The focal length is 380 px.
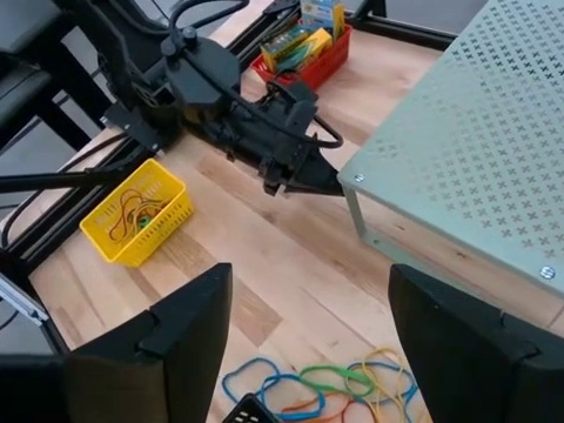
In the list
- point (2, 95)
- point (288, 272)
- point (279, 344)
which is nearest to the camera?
point (279, 344)

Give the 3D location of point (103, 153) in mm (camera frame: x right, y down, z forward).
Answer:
(-352, -115, 745)

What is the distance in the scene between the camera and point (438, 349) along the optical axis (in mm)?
80

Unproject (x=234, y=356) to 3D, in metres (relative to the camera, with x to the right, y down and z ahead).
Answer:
(-0.058, 0.175, 0.457)

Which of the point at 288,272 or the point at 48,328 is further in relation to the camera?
the point at 48,328

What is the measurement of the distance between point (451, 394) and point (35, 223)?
758 mm

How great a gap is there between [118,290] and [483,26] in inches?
23.17

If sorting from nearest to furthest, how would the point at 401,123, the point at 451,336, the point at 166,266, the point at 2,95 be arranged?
the point at 451,336, the point at 401,123, the point at 166,266, the point at 2,95

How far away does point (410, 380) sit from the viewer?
1.279 feet

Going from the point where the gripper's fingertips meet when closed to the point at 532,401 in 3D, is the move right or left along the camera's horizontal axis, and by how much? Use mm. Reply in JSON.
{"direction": "right", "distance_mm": 28}

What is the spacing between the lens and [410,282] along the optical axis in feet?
0.299

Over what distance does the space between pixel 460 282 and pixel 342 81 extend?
0.391 meters

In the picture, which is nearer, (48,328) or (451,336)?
(451,336)

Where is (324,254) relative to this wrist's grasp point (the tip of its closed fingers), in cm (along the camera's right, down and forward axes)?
(4.7, 3.6, 38.6)

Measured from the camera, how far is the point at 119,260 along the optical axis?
52.7cm

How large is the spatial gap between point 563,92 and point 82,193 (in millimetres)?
705

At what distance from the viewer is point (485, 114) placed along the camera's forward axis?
0.368 meters

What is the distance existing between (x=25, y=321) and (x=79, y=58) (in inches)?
25.37

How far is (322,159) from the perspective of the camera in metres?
0.420

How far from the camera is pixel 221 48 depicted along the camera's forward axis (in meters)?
0.345

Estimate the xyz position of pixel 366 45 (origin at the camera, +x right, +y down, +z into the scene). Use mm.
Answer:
(151, -299, 688)

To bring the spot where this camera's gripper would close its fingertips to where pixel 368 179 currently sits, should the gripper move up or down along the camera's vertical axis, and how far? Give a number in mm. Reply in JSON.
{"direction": "up", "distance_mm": 50}

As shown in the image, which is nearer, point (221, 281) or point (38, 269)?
point (221, 281)

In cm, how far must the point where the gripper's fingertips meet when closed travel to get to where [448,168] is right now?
28.6

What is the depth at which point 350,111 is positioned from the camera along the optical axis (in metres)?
0.614

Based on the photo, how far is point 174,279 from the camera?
1.779 feet

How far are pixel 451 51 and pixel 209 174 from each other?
39.1 cm
